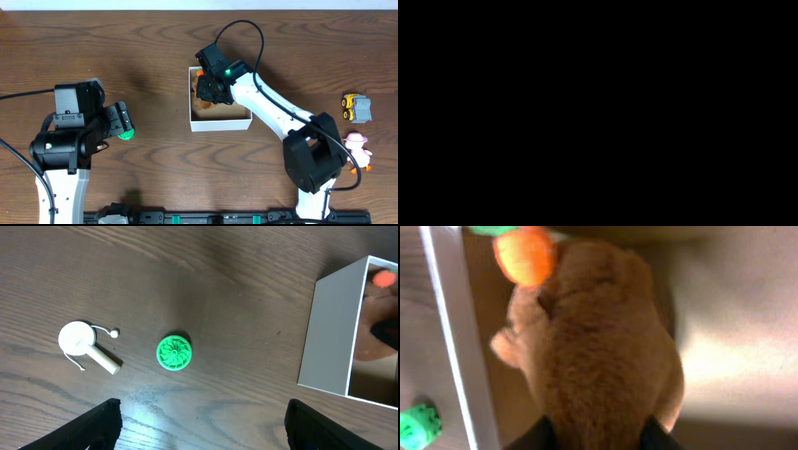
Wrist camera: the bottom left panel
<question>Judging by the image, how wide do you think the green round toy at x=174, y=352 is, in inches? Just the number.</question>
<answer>2.1</answer>
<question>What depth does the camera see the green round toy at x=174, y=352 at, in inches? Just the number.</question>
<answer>11.7</answer>
